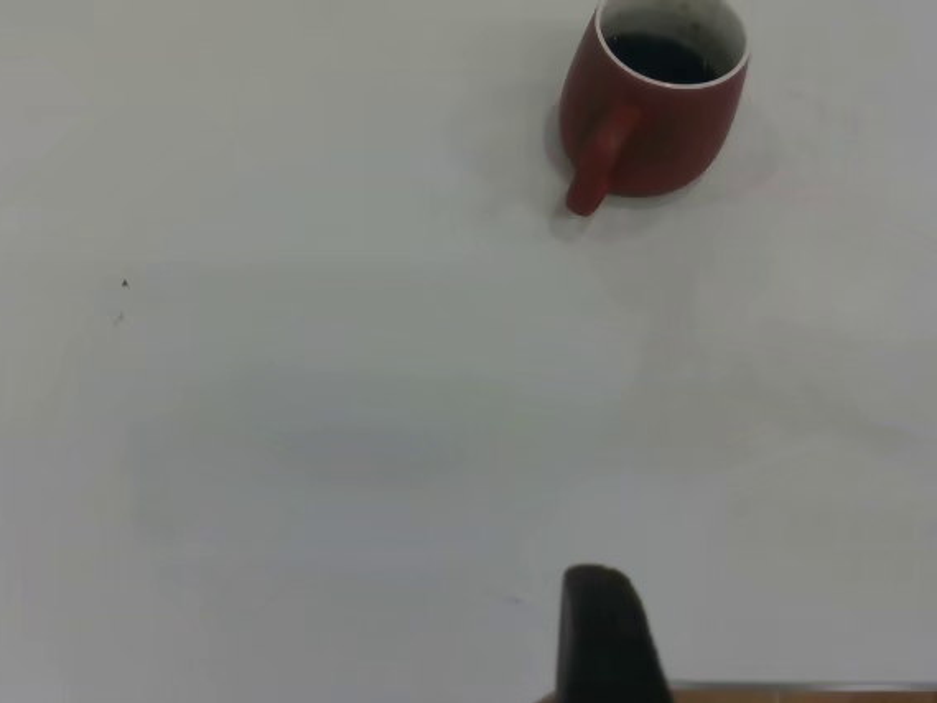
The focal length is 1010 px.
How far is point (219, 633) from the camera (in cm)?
46.8
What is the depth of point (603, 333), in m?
0.543
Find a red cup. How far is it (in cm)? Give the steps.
Location: (643, 135)
Endpoints: (560, 107), (735, 107)
Size in the image = 735 - 560 = 175 px
True size: about 9.3 cm
Depth = focal length * true size / size in the image = 1010 * 9.3 / 175 = 53.7 cm
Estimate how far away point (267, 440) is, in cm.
51.1
